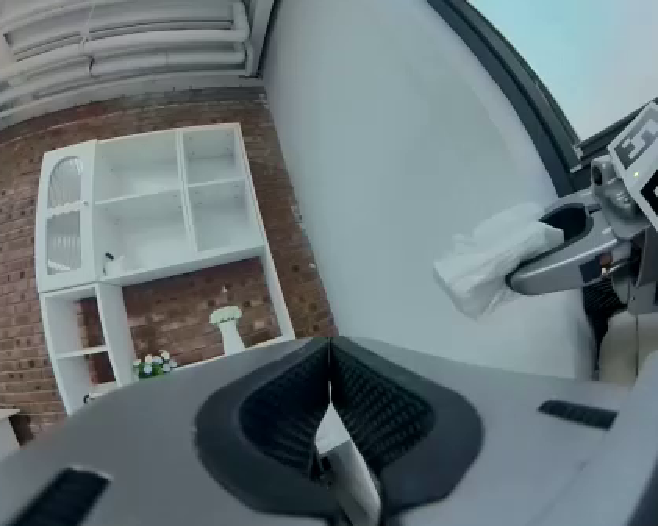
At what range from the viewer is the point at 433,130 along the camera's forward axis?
546 mm

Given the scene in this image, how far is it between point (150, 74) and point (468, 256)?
72.62 inches

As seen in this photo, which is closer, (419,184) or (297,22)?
(419,184)

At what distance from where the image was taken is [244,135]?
4.336 feet

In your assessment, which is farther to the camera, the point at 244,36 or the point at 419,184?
the point at 244,36

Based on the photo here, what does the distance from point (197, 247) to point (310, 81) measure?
94.4cm

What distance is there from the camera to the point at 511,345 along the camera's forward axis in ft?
1.72

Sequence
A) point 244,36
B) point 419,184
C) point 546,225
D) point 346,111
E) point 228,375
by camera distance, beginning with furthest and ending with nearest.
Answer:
point 244,36, point 346,111, point 419,184, point 546,225, point 228,375

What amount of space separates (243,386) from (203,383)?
1.4 centimetres

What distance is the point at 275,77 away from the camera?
1239 millimetres

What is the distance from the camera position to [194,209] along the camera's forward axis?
1079mm

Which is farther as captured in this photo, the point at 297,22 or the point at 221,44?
the point at 221,44

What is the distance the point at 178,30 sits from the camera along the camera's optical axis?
2.588 ft

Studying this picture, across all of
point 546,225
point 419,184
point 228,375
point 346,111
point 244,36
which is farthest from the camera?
point 244,36

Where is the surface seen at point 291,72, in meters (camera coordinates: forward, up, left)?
(1.067, 1.076, 0.216)

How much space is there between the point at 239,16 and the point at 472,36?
4.630ft

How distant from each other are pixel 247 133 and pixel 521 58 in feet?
4.79

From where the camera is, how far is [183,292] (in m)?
1.07

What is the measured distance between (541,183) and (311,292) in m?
1.15

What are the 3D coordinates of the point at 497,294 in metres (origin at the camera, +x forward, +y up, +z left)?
(0.188, -0.032, -0.150)

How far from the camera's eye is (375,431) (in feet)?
0.28

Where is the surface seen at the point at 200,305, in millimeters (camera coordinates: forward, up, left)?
(1100, -224, 633)

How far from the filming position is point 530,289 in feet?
0.54
